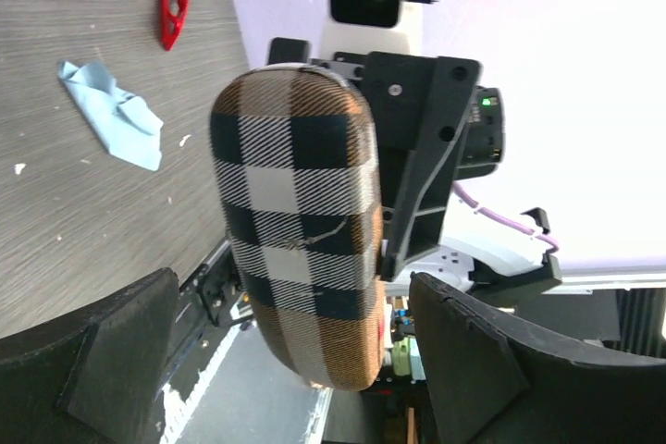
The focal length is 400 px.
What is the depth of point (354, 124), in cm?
12.2
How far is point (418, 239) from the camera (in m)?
0.217
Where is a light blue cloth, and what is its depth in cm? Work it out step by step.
Location: (123, 120)
Opposite edges: (71, 63), (159, 164)
Size in pixels = √((159 − 71)² + (164 − 63)²) = 134 px
Actual size ≈ 13.6 cm
Depth = focal length × actual size ÷ size in pixels = 400 × 13.6 ÷ 134 = 40.6 cm
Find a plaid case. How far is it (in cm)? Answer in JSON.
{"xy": [291, 129], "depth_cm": 12.5}
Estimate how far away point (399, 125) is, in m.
0.218
